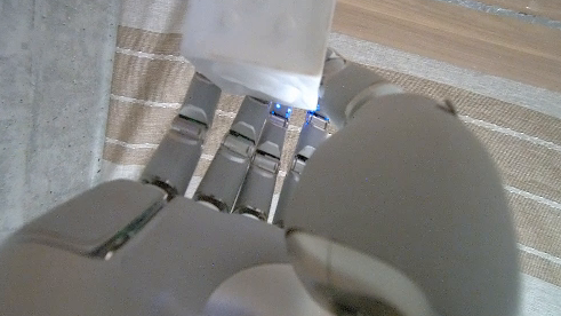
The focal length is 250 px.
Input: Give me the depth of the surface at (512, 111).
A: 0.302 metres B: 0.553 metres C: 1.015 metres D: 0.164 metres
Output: B
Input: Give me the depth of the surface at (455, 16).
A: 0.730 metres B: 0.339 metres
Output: B
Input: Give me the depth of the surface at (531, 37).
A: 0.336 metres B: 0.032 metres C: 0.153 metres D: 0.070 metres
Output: A
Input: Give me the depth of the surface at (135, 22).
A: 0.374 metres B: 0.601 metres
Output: B
